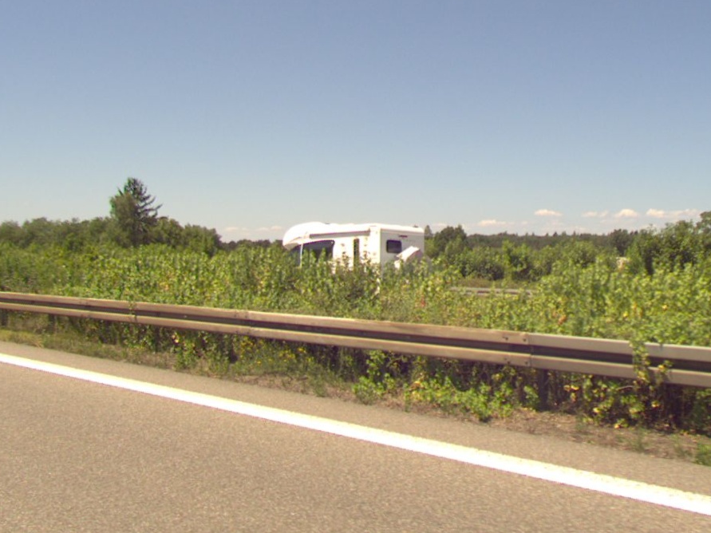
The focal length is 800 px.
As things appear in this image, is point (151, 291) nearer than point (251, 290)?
No

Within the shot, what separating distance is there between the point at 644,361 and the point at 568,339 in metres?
0.64

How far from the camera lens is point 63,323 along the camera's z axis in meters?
14.6

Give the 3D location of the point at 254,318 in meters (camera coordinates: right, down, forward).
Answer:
(-1.17, 0.59, 9.52)

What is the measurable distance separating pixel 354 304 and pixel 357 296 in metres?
0.14

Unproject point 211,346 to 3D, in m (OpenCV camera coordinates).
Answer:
(-1.89, 1.03, 10.84)

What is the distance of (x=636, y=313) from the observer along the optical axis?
7.37 m

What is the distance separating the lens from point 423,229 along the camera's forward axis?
2455 cm

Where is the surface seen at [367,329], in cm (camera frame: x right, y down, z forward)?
(14, 61, 815)

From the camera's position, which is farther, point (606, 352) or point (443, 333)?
point (443, 333)

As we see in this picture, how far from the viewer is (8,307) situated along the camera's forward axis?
1456 centimetres

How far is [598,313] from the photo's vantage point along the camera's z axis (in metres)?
7.10

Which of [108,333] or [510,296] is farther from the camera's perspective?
[108,333]

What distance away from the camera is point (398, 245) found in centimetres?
2529

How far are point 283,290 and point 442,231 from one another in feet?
44.9

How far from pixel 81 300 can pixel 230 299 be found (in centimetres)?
249

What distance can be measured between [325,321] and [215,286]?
510 cm

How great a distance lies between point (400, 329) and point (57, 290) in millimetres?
7800

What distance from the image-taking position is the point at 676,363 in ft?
19.8

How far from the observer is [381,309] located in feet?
30.7

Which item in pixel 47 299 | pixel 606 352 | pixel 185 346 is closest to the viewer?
pixel 606 352

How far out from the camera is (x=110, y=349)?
40.0ft

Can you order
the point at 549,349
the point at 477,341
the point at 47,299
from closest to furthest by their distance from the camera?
the point at 549,349
the point at 477,341
the point at 47,299
